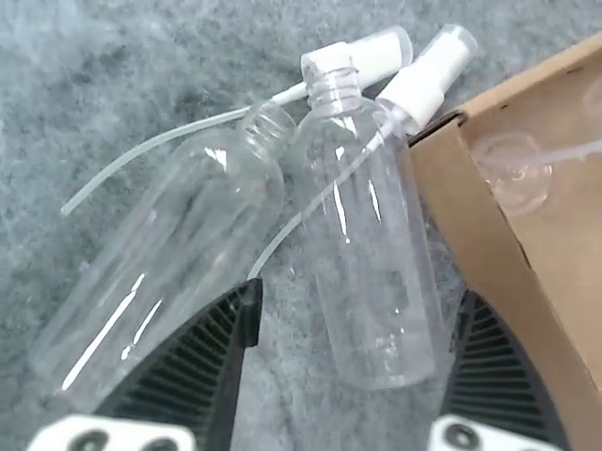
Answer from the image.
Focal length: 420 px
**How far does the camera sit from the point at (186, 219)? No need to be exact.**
I'd estimate 0.17 metres.

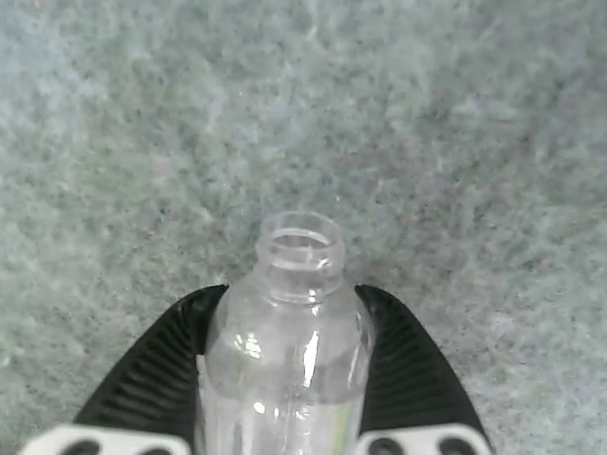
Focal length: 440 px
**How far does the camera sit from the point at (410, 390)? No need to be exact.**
I'd estimate 0.09 metres.

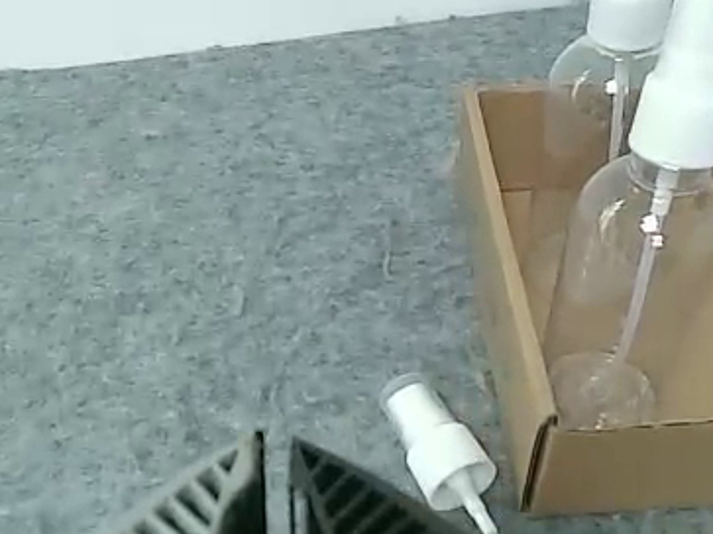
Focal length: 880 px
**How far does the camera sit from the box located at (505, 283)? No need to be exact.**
I'd estimate 0.27 metres.

